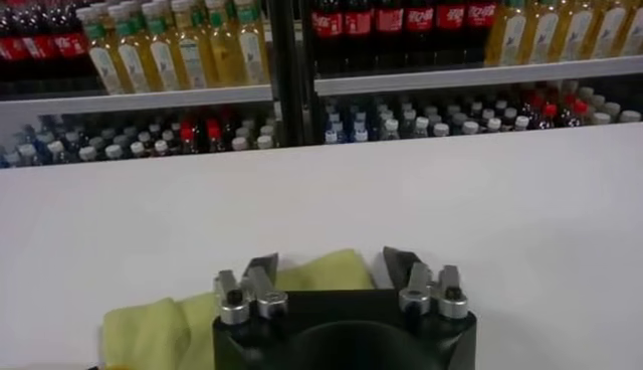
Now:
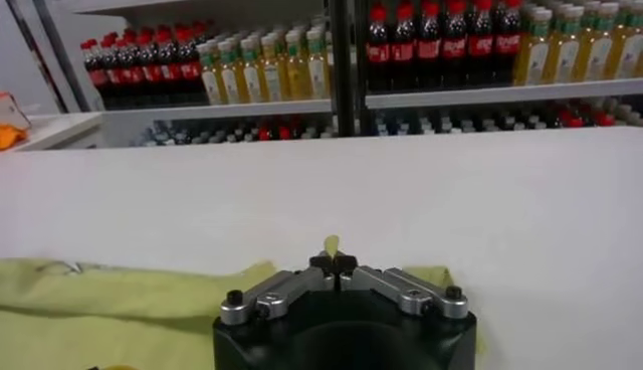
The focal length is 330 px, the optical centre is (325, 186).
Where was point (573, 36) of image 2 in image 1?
[551, 8]
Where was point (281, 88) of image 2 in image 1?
[205, 71]
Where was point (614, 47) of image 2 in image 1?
[593, 22]
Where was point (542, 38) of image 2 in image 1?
[518, 9]
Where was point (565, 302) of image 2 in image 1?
out of view
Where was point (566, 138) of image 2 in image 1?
[618, 140]
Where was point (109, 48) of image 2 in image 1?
out of view
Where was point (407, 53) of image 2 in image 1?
[364, 25]
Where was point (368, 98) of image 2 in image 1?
[317, 82]
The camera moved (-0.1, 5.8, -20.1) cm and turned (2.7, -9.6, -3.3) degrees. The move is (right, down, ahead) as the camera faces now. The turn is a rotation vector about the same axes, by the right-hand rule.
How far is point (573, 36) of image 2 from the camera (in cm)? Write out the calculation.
Match in image 1: (551, 8)
Lens distortion: small
Corrected for the turn = (551, 8) rotated by (-2.7, 9.6, 3.3) degrees = (648, 20)
Disparity in x = 648 - 573 = 75 px
Pixels from centre = 648 - 325 = 323 px
Depth = (focal length * move right - pixels from centre * move ahead) / disparity = (330 * (-0.1) - 323 * (-20.1)) / 75 = (-33 - (-6492.3)) / 75 = 6459.3 / 75 = 86.1 cm
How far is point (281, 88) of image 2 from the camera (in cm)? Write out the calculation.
Match in image 1: (205, 71)
Lens distortion: small
Corrected for the turn = (205, 71) rotated by (-2.7, 9.6, 3.3) degrees = (272, 88)
Disparity in x = 272 - 281 = -9 px, too small to triangulate
Estimated depth: about 105.1 cm
